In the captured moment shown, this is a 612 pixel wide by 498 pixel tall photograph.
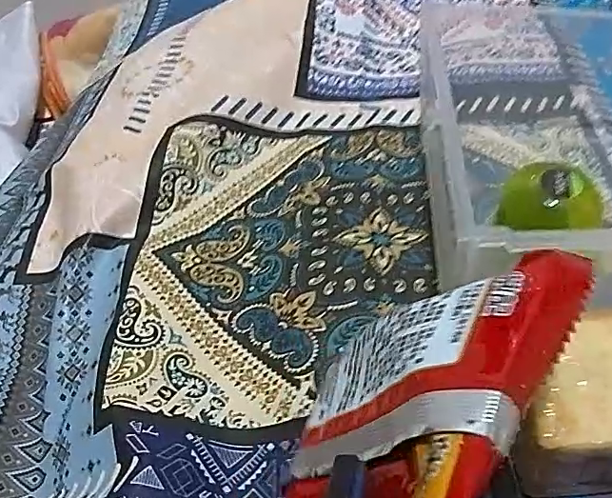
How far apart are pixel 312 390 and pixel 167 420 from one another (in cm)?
5.5

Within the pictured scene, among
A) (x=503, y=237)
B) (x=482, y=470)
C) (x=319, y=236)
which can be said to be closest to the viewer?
(x=482, y=470)

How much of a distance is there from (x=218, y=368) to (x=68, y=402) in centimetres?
7.0

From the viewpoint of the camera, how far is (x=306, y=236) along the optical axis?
0.269m

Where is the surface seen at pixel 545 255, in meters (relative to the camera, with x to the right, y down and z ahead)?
(0.052, 0.001, 0.121)

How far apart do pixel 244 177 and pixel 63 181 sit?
0.114 metres

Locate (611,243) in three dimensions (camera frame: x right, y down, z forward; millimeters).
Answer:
(85, -3, 149)

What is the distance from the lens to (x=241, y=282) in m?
0.261

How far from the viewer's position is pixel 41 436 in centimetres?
23.2

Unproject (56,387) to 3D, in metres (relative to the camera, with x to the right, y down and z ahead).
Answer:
(-0.114, 0.057, 0.241)

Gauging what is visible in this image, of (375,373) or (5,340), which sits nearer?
(375,373)

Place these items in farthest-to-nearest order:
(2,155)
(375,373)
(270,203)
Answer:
(2,155), (270,203), (375,373)

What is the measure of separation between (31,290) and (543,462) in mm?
263

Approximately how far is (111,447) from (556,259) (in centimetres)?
16.1

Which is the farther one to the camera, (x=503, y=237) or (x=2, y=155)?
(x=2, y=155)

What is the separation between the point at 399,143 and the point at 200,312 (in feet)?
0.461

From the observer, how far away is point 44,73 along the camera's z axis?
656 mm

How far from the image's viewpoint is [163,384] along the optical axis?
21.5 cm

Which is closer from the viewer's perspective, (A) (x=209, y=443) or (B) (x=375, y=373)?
(B) (x=375, y=373)

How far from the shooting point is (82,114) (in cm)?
41.8

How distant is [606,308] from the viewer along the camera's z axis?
0.169 meters

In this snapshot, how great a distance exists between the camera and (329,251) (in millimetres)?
259

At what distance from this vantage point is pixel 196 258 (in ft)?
0.894
